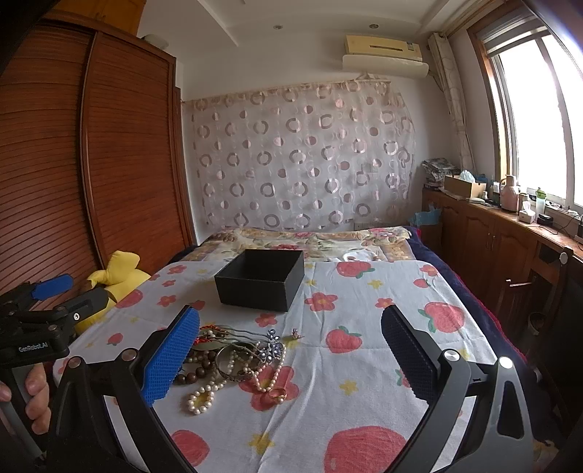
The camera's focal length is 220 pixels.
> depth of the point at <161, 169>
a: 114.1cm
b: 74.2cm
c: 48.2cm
a
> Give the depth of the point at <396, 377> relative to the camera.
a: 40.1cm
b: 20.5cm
b
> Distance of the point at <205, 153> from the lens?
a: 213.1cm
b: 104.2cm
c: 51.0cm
a
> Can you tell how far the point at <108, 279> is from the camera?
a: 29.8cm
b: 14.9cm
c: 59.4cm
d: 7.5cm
c
